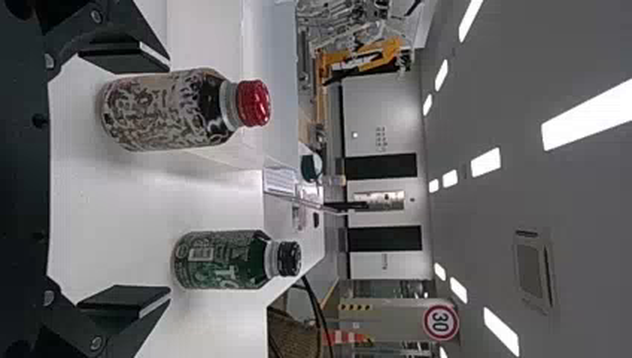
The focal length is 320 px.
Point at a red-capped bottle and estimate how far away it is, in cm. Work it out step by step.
Pixel: (167, 109)
Edges: (101, 118), (268, 100)
Apparent size = sqrt((268 - 101)^2 + (118 - 100)^2) = 168 px
Real size: about 12.9 cm
Depth = focal length * real size / apparent size = 320 * 12.9 / 168 = 24.6 cm
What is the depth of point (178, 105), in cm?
23.5
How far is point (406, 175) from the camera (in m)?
7.37
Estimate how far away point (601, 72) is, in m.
2.19
